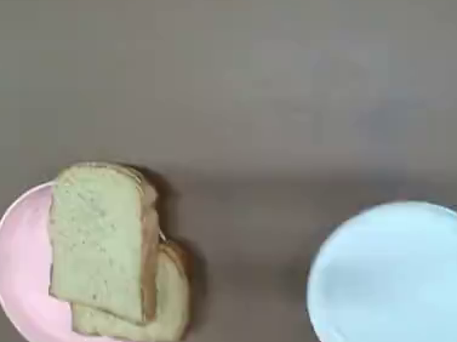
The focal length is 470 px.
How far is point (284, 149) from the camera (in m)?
0.44
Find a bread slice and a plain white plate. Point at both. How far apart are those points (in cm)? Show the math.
Bread slice: at (103, 223), depth ~ 42.6 cm
Plain white plate: at (410, 281), depth ~ 45.1 cm
Difference across the image ~ 29.1 cm
Depth difference = 45.1 - 42.6 = 2.5 cm
Total distance = sqrt(difference across the image**2 + depth difference**2) = sqrt(29.1**2 + 2.5**2) = 29.2 cm
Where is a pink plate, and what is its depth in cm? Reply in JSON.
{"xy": [41, 318], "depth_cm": 49.5}
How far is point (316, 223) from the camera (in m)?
0.45
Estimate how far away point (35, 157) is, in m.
0.48
